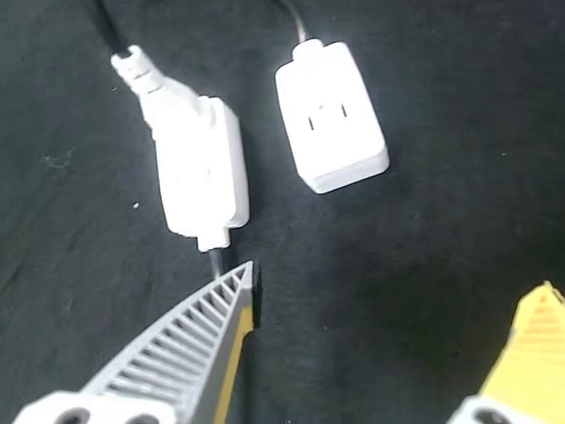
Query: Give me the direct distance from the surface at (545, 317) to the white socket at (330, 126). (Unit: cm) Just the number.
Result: 8.4
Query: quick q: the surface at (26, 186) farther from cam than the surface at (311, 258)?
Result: yep
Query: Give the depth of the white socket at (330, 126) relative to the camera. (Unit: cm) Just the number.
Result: 14.5
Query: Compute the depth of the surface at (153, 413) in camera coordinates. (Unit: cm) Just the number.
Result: 7.1
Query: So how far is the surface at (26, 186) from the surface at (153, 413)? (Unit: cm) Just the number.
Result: 17.3
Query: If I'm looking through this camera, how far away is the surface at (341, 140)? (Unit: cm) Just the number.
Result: 14.4
